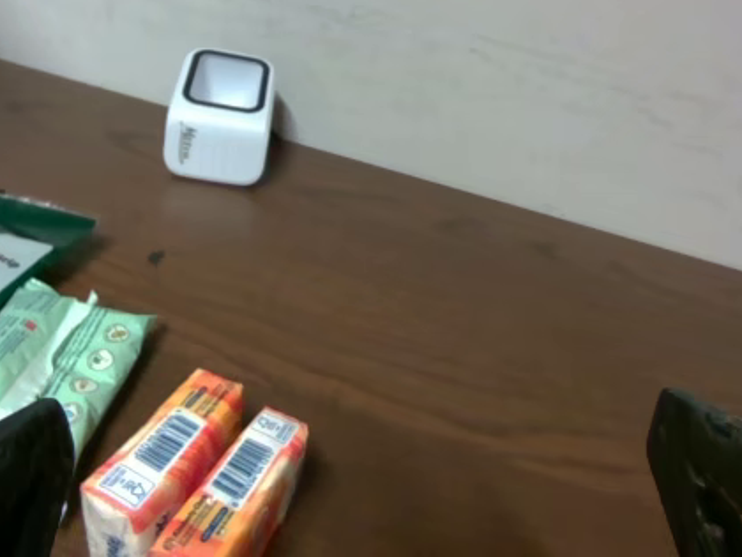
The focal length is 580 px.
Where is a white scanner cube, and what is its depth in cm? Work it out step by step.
Position in the image: (219, 115)
Edge pixels: (170, 108), (271, 125)
Size in the image = √((271 - 170)² + (125 - 108)²) = 102 px
Real size ≈ 8.6 cm
Distance from the camera = focal length · real size / size in the image = 580 · 8.6 / 102 = 48.9 cm
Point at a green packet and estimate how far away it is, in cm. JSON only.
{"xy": [59, 345], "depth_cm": 28.7}
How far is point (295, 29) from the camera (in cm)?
57.7
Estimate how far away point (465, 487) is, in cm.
29.5
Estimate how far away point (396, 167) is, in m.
0.62
